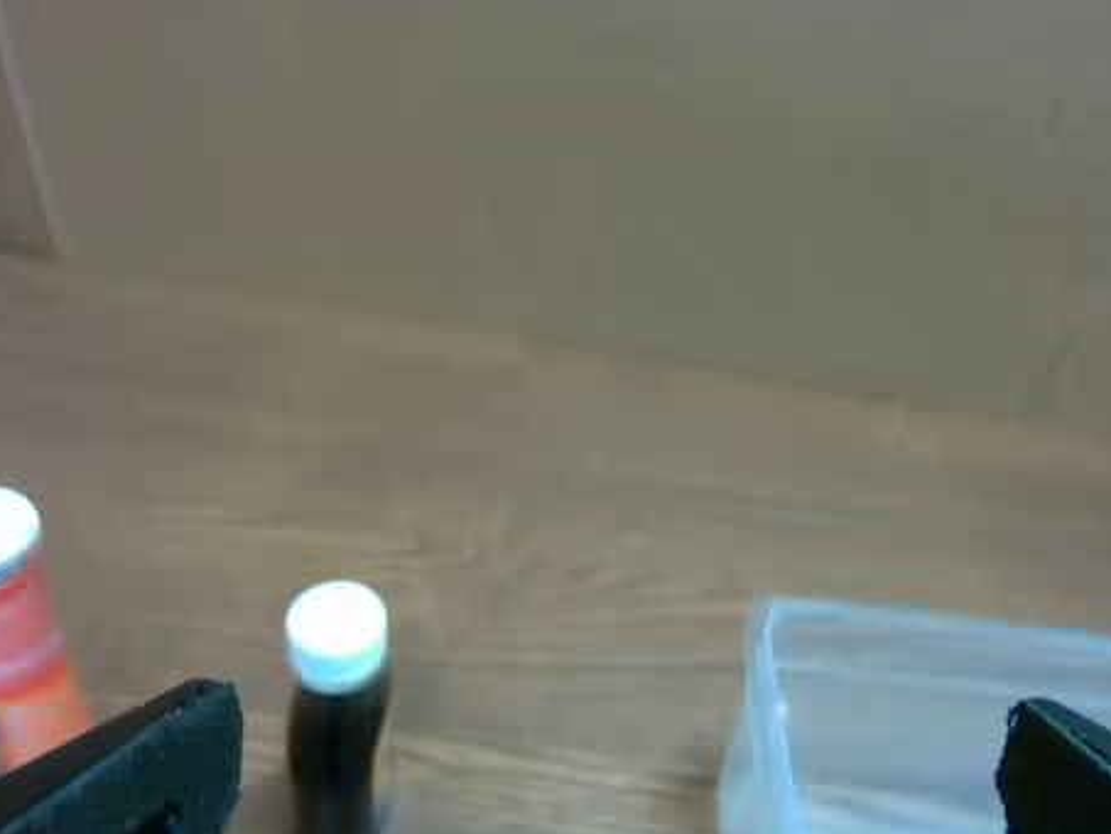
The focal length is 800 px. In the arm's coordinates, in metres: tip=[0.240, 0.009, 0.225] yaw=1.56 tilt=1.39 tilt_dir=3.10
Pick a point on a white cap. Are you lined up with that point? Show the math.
White cap: pixel (334, 624)
Going straight down, the gripper lands: below the picture
Error right in the picture ≈ -0.066 m
Error up in the picture ≈ 0.105 m
Picture right, in the arm's axes = (cos(yaw), sin(yaw)) = (cos(1.56), sin(1.56)) = (0.011, 1.000)
Picture up, in the arm's axes = (-sin(yaw), cos(yaw)) = (-1.000, 0.011)
Move = error right × picture right + error up × picture up = -0.066 × (0.011, 1.000) + 0.105 × (-1.000, 0.011) = (-0.106, -0.065) m
Goal = tip + move = (0.240, 0.009) + (-0.106, -0.065) = (0.134, -0.056) m
Distance to move = √((-0.106)² + (-0.065)²) = 0.124 m
Lined up (within 0.02 m)? 0.124 ≥ 0.02, so no
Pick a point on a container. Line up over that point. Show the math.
Container: pixel (857, 795)
Going straight down, the gripper lands: below the picture
Error right in the picture ≈ 0.150 m
Error up in the picture ≈ 0.133 m
Picture right, in the arm's axes = (cos(yaw), sin(yaw)) = (cos(1.56), sin(1.56)) = (0.011, 1.000)
Picture up, in the arm's axes = (-sin(yaw), cos(yaw)) = (-1.000, 0.011)
Move = error right × picture right + error up × picture up = 0.150 × (0.011, 1.000) + 0.133 × (-1.000, 0.011) = (-0.131, 0.151) m
Goal = tip + move = (0.240, 0.009) + (-0.131, 0.151) = (0.109, 0.160) m
Distance to move = √((-0.131)² + 0.151²) = 0.200 m
Lined up to begin with (within 0.02 m)? 0.200 ≥ 0.02, so no
